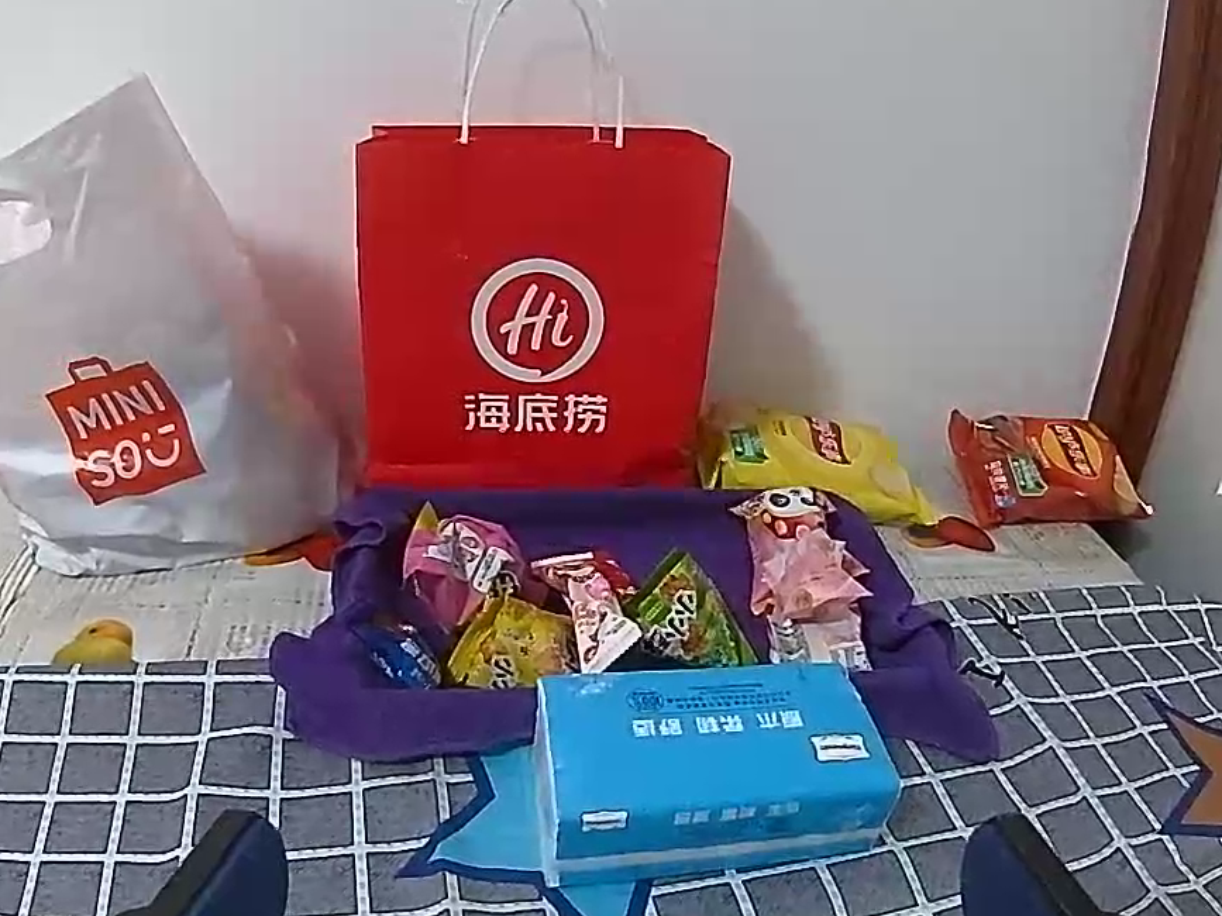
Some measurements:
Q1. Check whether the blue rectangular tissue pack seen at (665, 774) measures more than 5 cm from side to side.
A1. yes

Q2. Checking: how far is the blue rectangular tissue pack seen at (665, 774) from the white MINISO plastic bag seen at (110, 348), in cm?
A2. 39 cm

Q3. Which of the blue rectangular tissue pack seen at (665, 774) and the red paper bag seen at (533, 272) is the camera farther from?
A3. the red paper bag

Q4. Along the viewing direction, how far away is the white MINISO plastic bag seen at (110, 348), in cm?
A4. 43 cm

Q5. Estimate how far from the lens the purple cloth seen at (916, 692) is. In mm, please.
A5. 456 mm

